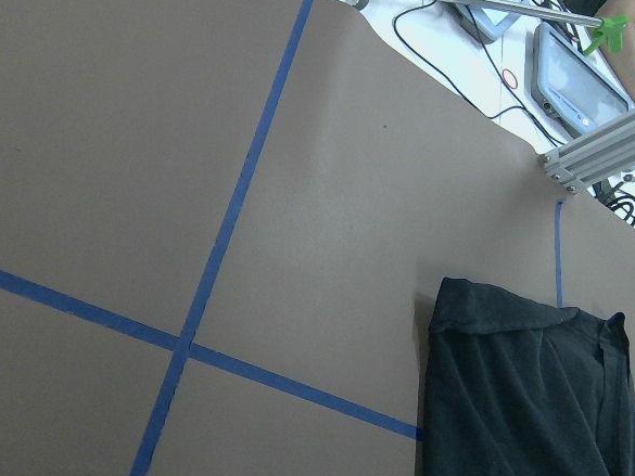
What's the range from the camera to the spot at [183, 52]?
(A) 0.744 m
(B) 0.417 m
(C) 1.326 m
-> (B) 0.417 m
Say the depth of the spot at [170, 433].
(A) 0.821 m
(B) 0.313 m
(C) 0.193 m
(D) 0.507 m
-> (B) 0.313 m
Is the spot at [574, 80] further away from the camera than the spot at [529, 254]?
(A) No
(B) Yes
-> (B) Yes
